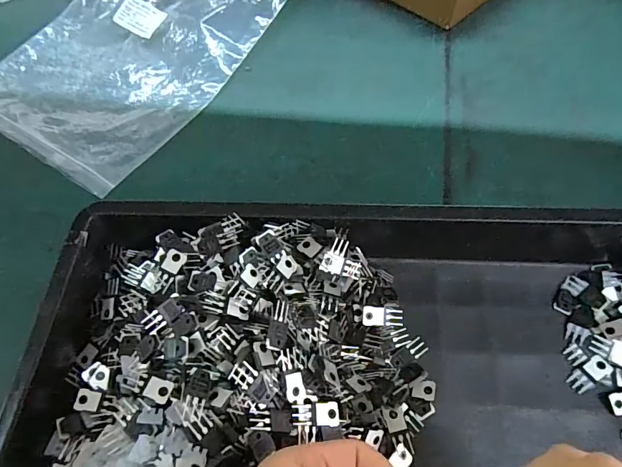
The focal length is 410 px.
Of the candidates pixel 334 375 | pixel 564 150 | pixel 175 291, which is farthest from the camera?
pixel 564 150

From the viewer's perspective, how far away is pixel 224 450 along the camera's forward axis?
10.14 inches

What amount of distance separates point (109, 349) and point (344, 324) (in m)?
0.190

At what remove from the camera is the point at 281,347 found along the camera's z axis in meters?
0.291

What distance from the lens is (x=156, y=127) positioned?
1.603 feet

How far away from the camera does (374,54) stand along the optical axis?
54.0 centimetres

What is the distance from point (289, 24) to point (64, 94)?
1.033 ft

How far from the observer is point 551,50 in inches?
20.45

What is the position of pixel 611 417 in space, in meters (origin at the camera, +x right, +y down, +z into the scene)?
(0.231, 0.142, 0.314)

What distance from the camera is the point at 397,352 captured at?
344 millimetres

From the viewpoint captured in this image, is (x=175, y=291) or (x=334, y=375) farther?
(x=175, y=291)

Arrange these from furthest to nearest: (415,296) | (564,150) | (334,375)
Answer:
(564,150) > (415,296) > (334,375)

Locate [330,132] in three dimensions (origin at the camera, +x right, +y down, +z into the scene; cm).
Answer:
(2.3, -11.8, 47.8)

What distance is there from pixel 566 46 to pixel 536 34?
0.041 meters

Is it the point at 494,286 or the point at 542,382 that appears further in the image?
the point at 494,286

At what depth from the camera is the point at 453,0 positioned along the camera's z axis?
504mm

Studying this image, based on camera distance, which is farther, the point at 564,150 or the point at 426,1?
the point at 426,1

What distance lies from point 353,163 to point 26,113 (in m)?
0.414

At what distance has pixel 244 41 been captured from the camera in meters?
0.539

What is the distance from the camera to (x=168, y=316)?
12.19 inches

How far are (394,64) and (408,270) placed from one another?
11.51 inches

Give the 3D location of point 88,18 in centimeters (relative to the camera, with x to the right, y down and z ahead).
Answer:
(-32.2, -31.1, 59.2)

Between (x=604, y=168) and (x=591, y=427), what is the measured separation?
0.253m
